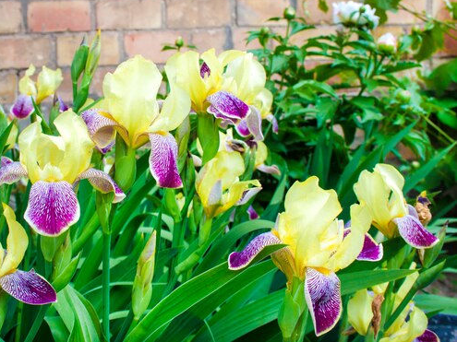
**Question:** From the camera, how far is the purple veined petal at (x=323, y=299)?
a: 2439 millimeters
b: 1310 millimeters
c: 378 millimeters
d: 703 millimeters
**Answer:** d

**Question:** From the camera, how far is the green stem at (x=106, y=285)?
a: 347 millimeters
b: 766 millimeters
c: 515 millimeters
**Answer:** b

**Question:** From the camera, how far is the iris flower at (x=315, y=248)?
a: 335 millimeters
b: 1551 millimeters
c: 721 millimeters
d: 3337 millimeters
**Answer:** c

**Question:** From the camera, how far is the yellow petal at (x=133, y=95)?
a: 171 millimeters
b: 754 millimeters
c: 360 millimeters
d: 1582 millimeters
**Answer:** b

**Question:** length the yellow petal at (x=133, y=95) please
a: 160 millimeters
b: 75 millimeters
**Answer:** b

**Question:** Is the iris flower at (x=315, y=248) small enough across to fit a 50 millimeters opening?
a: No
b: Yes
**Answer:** a

